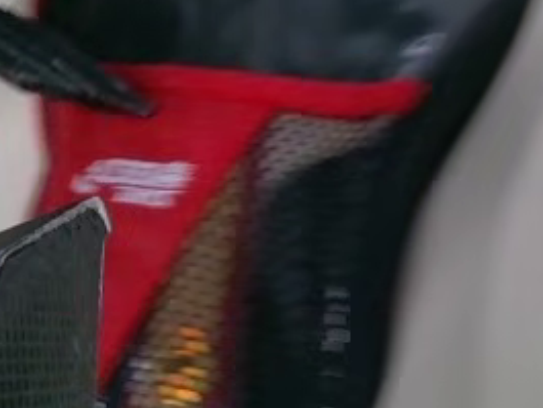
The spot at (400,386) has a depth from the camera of 21.6cm.
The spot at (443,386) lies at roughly 21.4cm from the camera.
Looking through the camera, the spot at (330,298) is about 21.8cm away.
